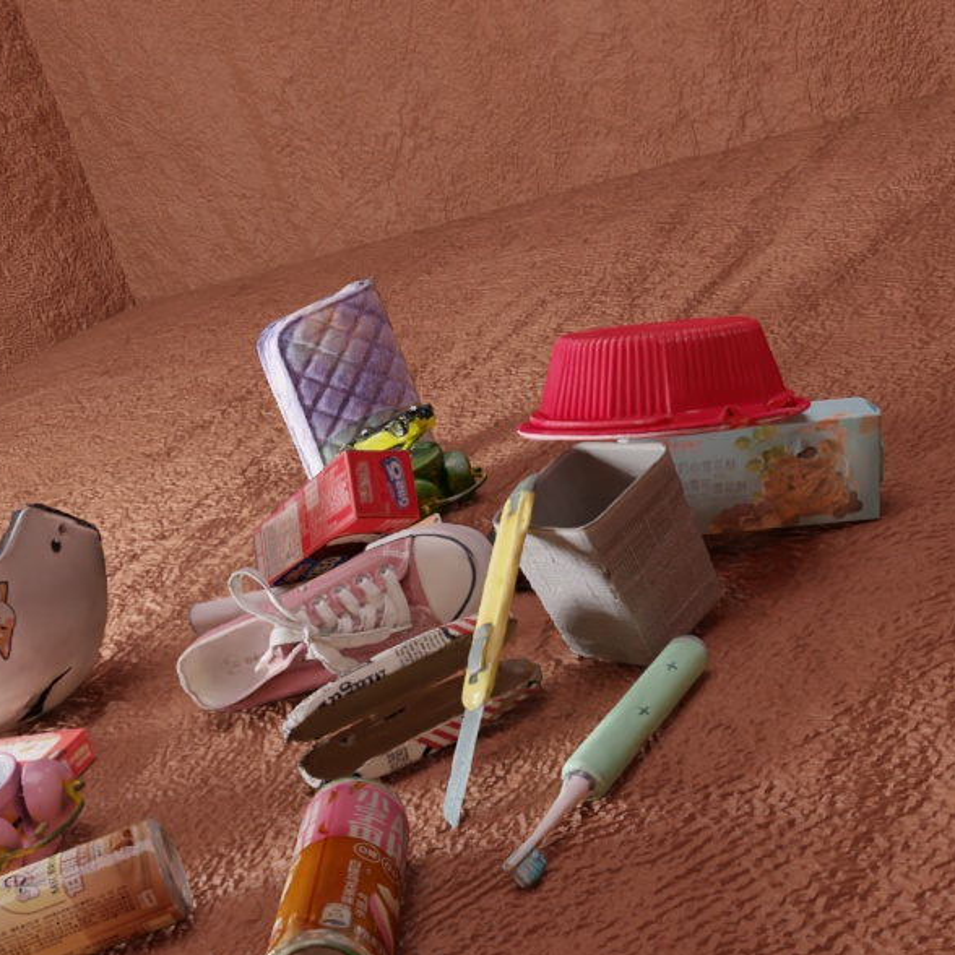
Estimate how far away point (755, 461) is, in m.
0.997
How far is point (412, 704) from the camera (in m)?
0.878
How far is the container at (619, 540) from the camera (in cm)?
92.8
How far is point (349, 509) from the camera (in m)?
1.141
